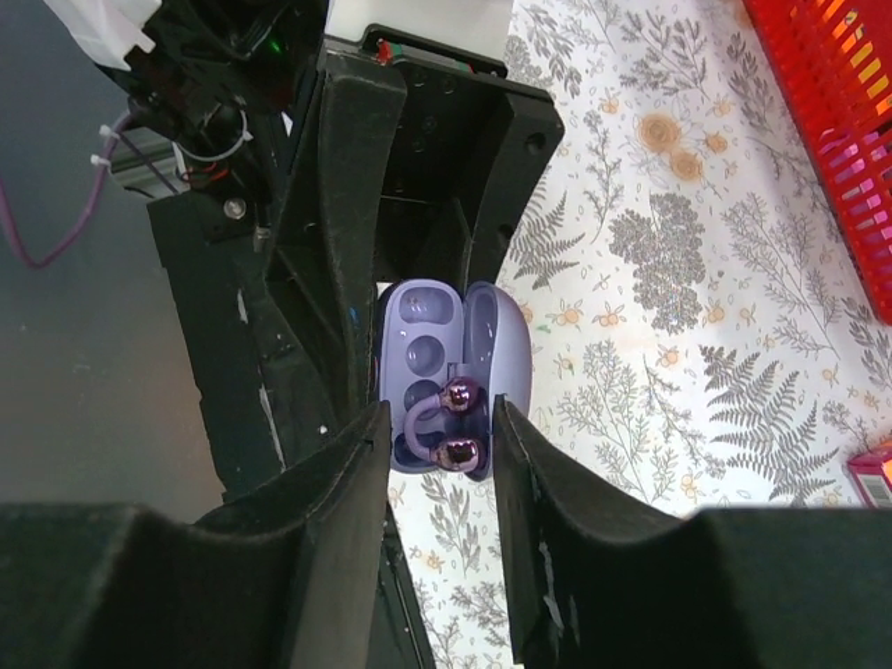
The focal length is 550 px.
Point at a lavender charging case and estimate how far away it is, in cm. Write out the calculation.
Location: (432, 331)
Edge pixels: (378, 375), (529, 385)
Apparent size = sqrt((529 - 378)**2 + (385 - 375)**2) = 151 px
Real size ~ 4.7 cm
Distance from the camera = focal length * real size / apparent size = 550 * 4.7 / 151 = 17.1 cm
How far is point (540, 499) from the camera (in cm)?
8.3
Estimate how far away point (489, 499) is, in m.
0.46
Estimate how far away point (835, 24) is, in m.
0.45
